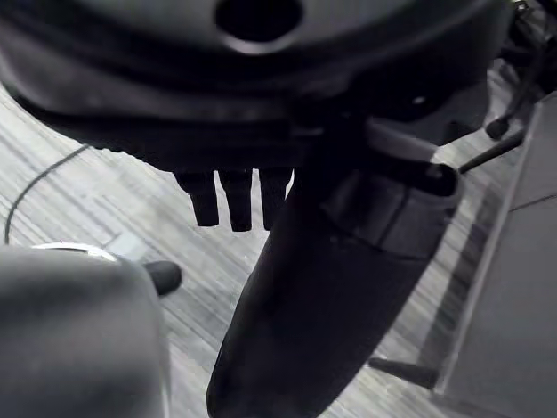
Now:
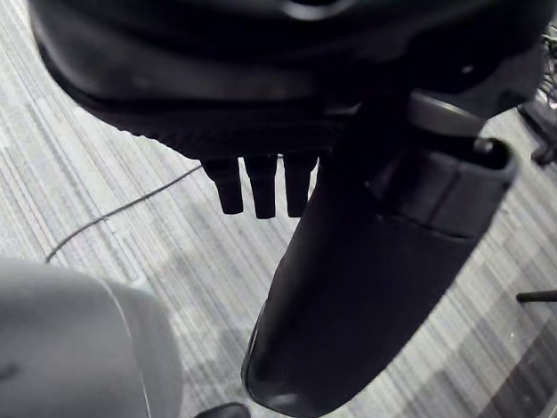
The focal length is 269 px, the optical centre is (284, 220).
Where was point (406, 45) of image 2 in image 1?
on the gripper
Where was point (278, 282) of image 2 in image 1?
on the gripper
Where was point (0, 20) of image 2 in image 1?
out of view
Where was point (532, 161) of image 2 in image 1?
hidden
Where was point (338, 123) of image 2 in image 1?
on the gripper
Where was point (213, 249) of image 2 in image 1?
hidden
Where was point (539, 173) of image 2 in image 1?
hidden
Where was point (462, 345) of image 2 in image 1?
hidden
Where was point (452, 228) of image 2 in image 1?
on the gripper
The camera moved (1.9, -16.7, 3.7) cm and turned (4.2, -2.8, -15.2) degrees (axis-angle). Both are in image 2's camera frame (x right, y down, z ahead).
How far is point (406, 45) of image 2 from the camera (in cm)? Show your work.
Same point in image 1: it moves with the camera, so can't triangulate
Estimated depth ≈ 4.4 cm
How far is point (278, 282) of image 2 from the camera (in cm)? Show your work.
Same point in image 1: it moves with the camera, so can't triangulate
Estimated depth ≈ 7.4 cm
